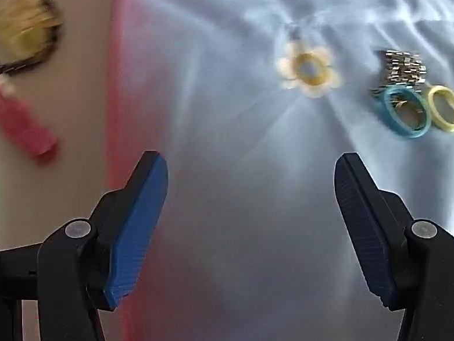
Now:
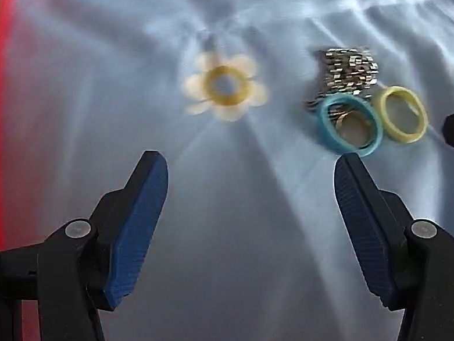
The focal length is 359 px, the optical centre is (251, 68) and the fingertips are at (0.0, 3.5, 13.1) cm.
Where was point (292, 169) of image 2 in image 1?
[363, 140]
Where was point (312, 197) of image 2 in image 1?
[378, 165]
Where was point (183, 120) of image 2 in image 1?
[278, 92]
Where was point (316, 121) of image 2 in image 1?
[380, 105]
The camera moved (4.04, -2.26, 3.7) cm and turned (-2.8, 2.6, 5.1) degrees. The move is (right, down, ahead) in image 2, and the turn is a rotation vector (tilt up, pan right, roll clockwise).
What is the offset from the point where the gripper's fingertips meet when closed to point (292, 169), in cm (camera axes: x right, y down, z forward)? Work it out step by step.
Same point in image 1: (363, 140)
Lens distortion: too large to triangulate
Estimated depth ~ 17.2 cm
Right of the camera ~ 2.1 cm
Down from the camera ~ 5.0 cm
From the fingertips = (right, down, depth) - fingertips = (2.1, 5.0, 17.2) - (0.0, 3.5, 13.1) = (2.1, 1.5, 4.1) cm
Between the fingers? no
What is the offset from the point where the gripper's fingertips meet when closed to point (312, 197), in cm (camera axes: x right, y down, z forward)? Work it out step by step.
Same point in image 1: (378, 165)
Lens distortion: significant, but it mostly cancels in the depth
Corrected for the turn = (378, 165) rotated by (2.8, -2.6, -5.1) degrees = (366, 135)
Parallax in y = 135 - 197 = -62 px
Pixels from centre = 135 - 68 = 67 px
Depth = (focal length * move down - pixels from centre * move ahead) / parallax = (359 * (-2.26) - 67 * 3.7) / (-62) = (-811.34 - 247.9) / (-62) = -1059.24 / (-62) = 17.1 cm
Right of the camera ~ 3.1 cm
Down from the camera ~ 6.5 cm
From the fingertips = (right, down, depth) - fingertips = (3.1, 6.5, 17.1) - (0.0, 3.5, 13.1) = (3.1, 3.0, 4.0) cm
Between the fingers? no
